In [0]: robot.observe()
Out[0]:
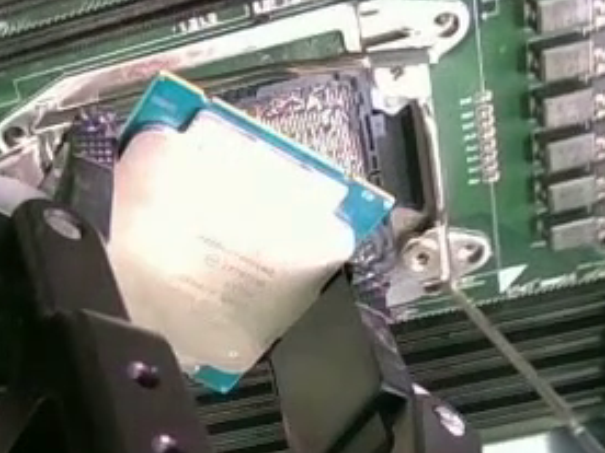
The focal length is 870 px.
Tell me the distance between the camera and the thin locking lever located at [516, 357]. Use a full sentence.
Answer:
By my estimate, the thin locking lever located at [516, 357] is 8.8 inches from the camera.
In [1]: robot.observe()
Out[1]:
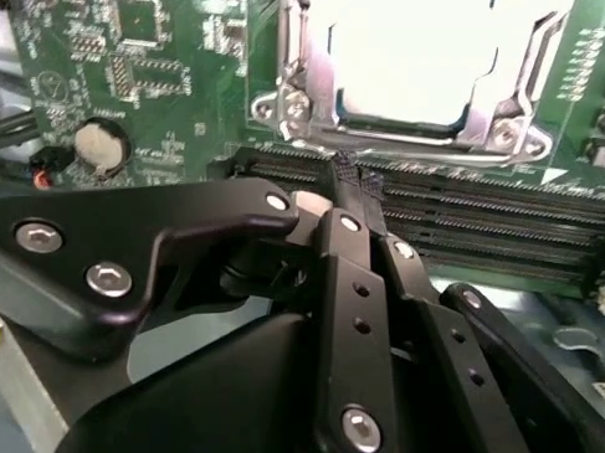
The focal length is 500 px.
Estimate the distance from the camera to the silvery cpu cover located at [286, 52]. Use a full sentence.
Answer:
The distance between the lens and the silvery cpu cover located at [286, 52] is 6.2 inches.
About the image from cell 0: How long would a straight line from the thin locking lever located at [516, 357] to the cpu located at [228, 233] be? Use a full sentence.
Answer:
The distance from the thin locking lever located at [516, 357] to the cpu located at [228, 233] is 4.2 inches.
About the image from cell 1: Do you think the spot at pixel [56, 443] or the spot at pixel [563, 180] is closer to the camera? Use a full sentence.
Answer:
Between the spot at pixel [56, 443] and the spot at pixel [563, 180], the one more in the foreground is the spot at pixel [56, 443].
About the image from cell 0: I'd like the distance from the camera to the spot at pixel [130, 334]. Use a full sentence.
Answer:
The spot at pixel [130, 334] lies at roughly 3.5 inches from the camera.
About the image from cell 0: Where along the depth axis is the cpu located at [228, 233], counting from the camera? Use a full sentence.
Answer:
The camera is separated from the cpu located at [228, 233] by 5.7 inches.
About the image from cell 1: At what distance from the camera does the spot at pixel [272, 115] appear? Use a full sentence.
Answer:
From where the picture was taken, the spot at pixel [272, 115] is about 6.9 inches away.
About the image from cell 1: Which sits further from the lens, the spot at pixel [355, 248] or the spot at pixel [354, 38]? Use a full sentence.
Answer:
Between the spot at pixel [354, 38] and the spot at pixel [355, 248], the greater distance from the camera belongs to the spot at pixel [354, 38].
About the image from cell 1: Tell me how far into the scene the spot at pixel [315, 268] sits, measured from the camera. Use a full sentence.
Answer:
The z-distance from the camera to the spot at pixel [315, 268] is 4.0 inches.
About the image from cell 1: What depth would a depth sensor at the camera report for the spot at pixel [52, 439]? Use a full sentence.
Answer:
The camera is separated from the spot at pixel [52, 439] by 2.5 inches.
